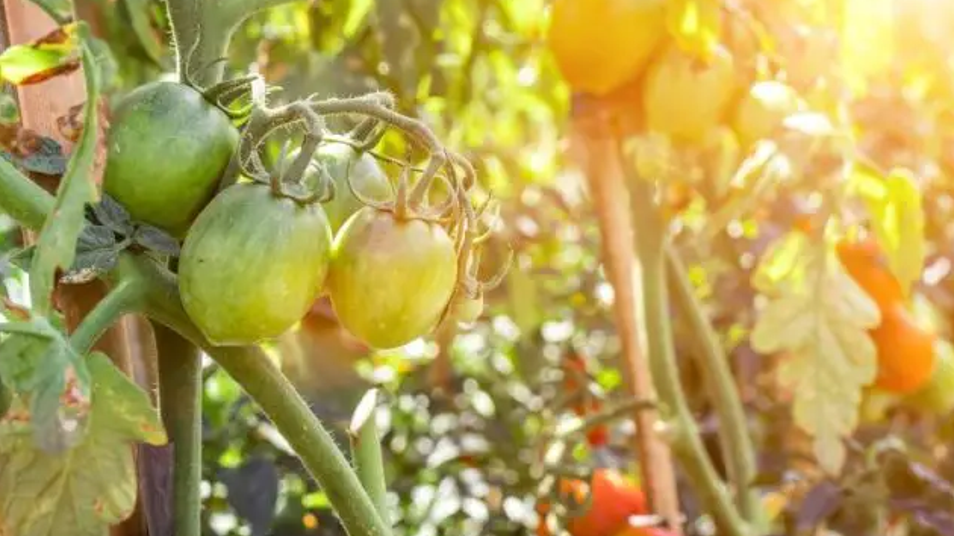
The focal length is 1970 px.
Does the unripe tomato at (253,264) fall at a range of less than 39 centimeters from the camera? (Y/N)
N
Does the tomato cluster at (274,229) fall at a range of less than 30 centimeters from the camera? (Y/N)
N
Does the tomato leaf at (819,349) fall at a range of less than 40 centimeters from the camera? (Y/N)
N
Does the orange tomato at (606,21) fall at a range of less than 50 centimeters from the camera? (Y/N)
N
